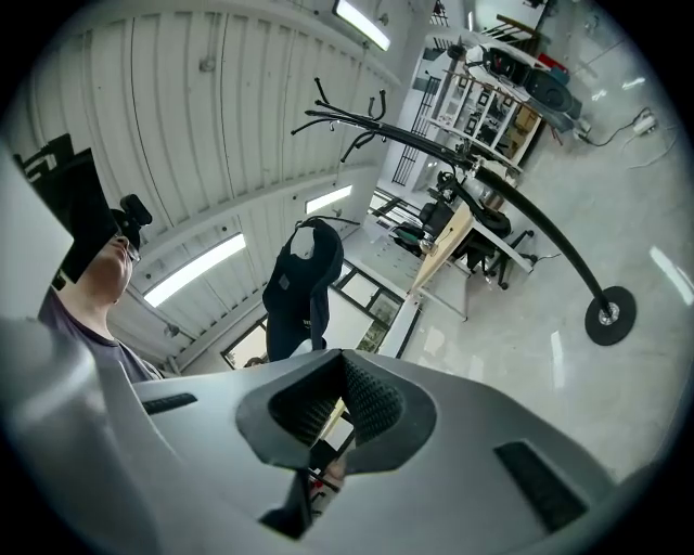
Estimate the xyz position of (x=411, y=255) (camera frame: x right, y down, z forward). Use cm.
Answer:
(170.2, -41.7, 392.6)

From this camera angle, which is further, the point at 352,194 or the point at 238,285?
the point at 352,194

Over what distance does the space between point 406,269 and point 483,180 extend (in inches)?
130.89

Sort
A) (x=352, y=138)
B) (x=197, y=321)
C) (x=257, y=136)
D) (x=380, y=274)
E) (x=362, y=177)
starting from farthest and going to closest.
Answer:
(x=380, y=274)
(x=362, y=177)
(x=352, y=138)
(x=197, y=321)
(x=257, y=136)

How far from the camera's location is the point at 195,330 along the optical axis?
6.619ft

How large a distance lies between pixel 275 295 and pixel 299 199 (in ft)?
8.418

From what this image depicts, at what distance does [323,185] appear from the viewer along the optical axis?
8.993 feet

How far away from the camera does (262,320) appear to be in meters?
2.932

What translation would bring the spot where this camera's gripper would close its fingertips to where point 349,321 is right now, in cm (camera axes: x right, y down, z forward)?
(13.4, 99.9, 327.8)

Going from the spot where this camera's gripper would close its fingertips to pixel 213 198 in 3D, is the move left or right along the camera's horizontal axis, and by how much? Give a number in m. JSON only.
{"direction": "left", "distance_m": 1.361}

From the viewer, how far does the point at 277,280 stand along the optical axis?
30.8 cm

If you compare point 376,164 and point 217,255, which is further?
point 376,164

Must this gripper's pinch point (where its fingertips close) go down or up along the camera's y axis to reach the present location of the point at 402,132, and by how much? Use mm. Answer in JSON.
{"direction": "up", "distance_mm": 548}

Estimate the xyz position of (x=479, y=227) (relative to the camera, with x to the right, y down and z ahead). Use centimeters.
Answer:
(109.5, -36.0, 107.3)

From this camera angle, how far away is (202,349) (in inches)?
82.58

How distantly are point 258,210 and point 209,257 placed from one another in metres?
0.915

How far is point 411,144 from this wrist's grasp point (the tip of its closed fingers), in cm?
68.1

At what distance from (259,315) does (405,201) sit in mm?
6969

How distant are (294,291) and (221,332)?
306.3 centimetres

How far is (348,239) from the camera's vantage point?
4.612 m

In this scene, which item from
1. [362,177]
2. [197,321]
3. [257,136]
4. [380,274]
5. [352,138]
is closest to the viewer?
[257,136]

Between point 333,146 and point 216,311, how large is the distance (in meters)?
3.320

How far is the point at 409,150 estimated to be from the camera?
567.8 centimetres

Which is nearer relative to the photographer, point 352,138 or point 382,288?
point 352,138

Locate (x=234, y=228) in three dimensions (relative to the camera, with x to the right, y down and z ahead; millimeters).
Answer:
(-1374, -552, 1816)

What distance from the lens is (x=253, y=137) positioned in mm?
1293

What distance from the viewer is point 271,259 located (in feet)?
9.220
